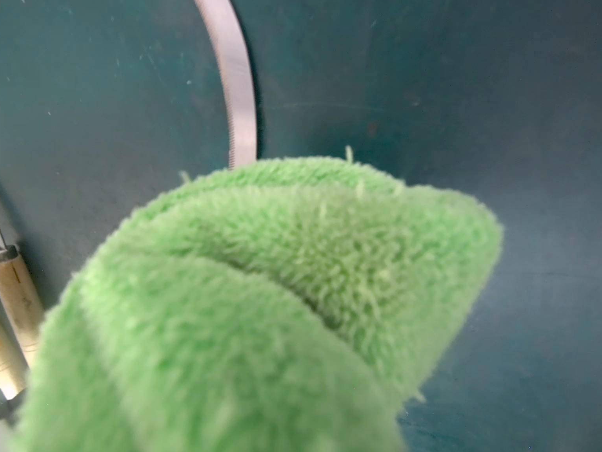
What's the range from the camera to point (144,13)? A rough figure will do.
0.12 meters
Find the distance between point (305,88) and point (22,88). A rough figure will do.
0.19 meters
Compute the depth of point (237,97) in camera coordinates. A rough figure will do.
0.13 meters
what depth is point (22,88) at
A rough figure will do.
0.16 meters
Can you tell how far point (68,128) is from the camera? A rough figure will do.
0.16 meters
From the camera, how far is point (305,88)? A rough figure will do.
0.12 meters
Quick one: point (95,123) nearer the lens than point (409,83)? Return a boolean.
false
